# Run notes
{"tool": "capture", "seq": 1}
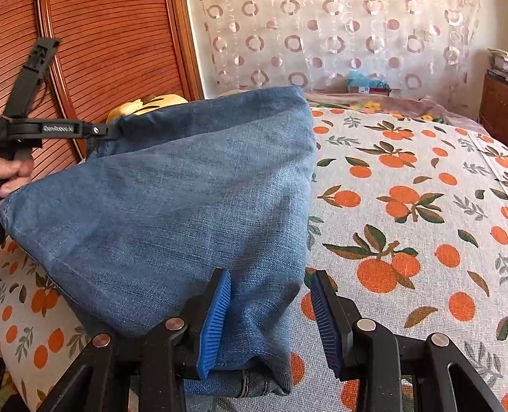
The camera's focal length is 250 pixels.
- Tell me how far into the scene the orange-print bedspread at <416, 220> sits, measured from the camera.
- 0.17 metres
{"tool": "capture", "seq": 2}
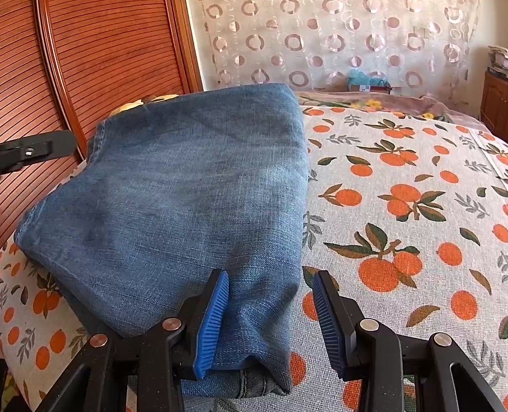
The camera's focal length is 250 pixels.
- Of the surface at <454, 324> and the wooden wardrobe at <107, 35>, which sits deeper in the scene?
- the wooden wardrobe at <107, 35>
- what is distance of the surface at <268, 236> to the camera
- 0.15 metres
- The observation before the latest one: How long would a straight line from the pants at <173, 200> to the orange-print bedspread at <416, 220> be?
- 0.19 metres
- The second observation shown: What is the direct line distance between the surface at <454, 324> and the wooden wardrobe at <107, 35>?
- 1.13 metres
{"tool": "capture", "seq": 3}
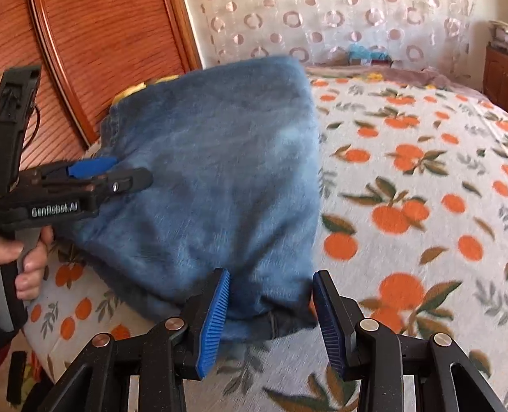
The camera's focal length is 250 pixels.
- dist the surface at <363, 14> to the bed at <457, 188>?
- 1.87 metres
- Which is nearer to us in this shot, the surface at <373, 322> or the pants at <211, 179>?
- the surface at <373, 322>
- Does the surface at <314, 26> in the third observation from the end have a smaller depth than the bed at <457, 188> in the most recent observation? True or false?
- false
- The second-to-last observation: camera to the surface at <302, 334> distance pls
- 0.12 metres
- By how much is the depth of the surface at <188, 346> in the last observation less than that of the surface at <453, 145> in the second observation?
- 0.17 metres
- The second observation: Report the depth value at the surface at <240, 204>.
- 0.17 metres
